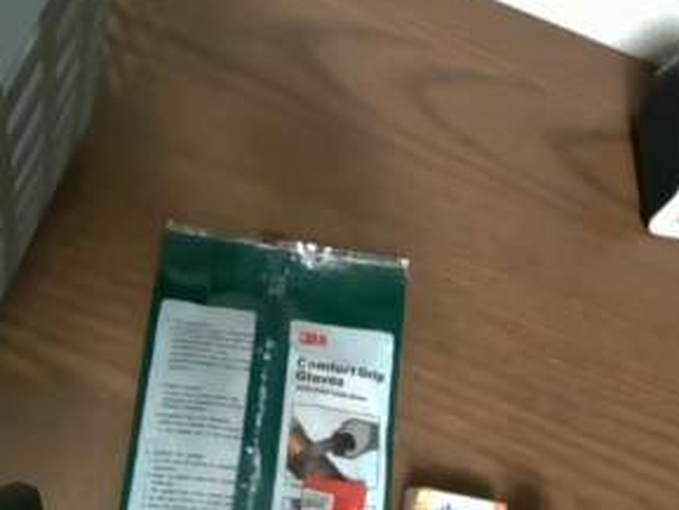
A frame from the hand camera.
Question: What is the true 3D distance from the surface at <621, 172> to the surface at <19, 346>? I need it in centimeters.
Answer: 40.5 cm.

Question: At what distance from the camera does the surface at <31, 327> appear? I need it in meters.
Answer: 0.396 m.

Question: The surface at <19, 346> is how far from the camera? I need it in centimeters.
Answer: 39.1 cm.

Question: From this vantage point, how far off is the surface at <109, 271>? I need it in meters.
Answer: 0.417 m.

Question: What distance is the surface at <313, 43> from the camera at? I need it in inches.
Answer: 19.9 in.

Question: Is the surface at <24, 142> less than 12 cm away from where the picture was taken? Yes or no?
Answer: No.

